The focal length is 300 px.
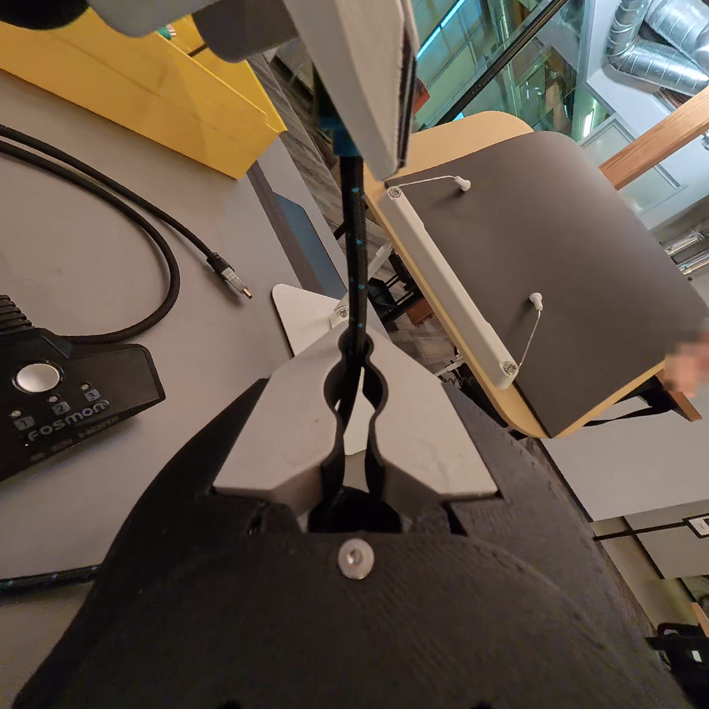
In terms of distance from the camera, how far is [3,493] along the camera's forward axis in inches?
5.46

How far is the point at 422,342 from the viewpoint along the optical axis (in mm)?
2773

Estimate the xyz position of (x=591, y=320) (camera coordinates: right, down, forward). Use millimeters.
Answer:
(232, -34, 292)

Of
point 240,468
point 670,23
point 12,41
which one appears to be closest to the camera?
point 240,468

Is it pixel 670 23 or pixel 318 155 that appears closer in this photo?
pixel 670 23

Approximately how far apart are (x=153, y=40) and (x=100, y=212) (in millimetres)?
167

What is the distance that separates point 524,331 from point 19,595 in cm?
36.0

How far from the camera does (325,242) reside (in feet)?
1.860

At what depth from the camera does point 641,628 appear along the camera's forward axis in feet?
10.223

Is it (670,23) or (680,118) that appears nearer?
(680,118)

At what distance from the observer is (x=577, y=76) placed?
3.096 metres

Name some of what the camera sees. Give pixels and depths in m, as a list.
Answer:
- silver plug (232,277): 0.303 m
- black HDMI switch (72,391): 0.153 m

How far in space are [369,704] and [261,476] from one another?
0.041 meters

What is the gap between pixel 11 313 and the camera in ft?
0.488

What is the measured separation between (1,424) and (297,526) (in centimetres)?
16.5

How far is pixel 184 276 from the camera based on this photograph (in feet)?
0.922

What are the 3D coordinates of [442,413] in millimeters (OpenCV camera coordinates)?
(25, 17, 83)

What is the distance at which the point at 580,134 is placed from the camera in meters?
3.385
